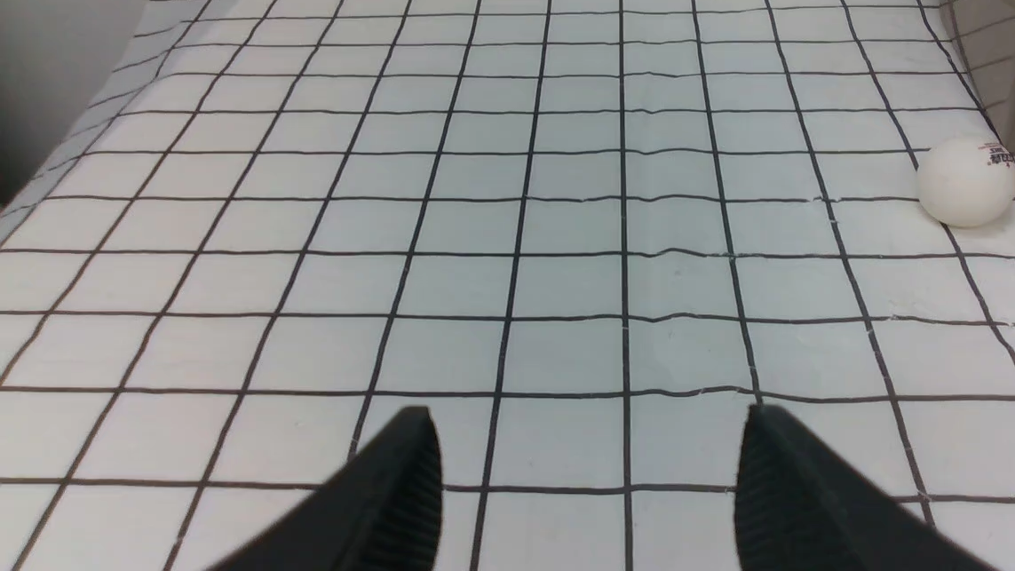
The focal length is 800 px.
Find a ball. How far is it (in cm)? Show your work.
Pixel: (969, 172)
Edge pixels: (967, 138), (967, 226)
Span in pixels = 226 − 138 = 88 px
True span ≈ 3.8 cm
Distance from the camera = focal length × true span ÷ span in pixels = 800 × 3.8 ÷ 88 = 34.5 cm
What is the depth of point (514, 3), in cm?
54.5
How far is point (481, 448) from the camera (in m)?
0.280
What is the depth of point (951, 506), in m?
0.259
